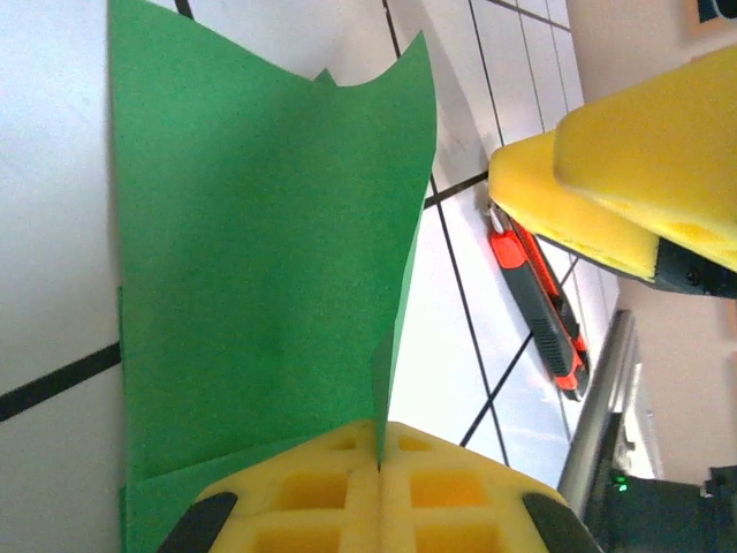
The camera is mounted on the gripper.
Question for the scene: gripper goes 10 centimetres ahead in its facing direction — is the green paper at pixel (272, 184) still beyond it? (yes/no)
No.
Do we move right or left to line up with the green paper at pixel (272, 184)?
left
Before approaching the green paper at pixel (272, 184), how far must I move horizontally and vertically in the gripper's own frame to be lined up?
2.7 centimetres left, 4.1 centimetres up.
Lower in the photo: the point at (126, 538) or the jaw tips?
The point at (126, 538).
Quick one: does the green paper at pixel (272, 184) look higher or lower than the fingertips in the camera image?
Higher.
